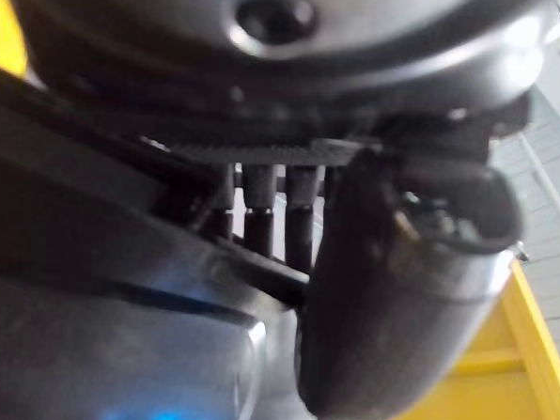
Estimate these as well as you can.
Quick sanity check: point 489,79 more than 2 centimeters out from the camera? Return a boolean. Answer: True
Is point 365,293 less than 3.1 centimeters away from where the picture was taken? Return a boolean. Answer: False
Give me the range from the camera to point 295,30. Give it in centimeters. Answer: 4.5 centimeters
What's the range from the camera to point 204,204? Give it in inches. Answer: 2.9 inches
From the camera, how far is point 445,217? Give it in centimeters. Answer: 4.6 centimeters
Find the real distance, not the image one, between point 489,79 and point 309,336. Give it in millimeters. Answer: 64 millimeters
